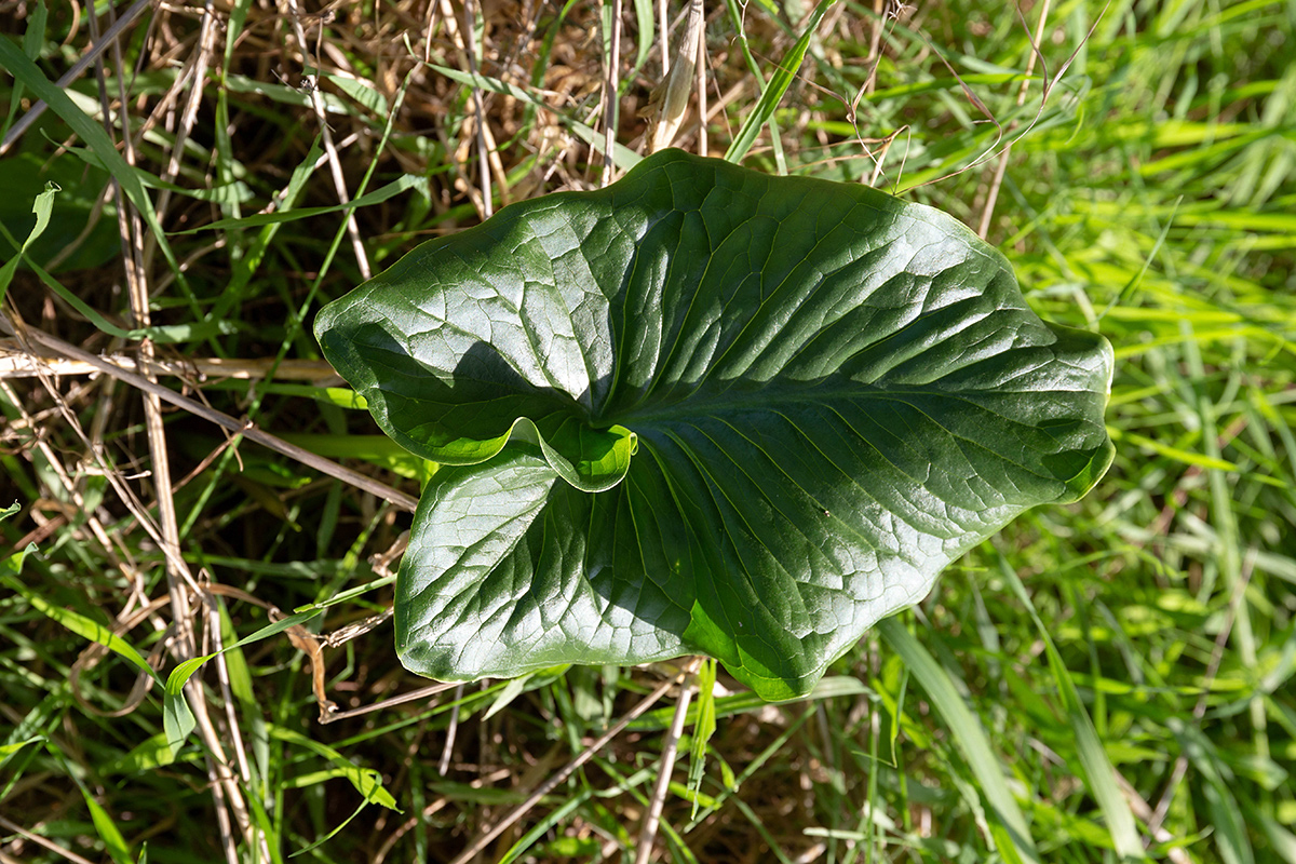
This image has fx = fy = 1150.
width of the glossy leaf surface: 12.7 centimeters.
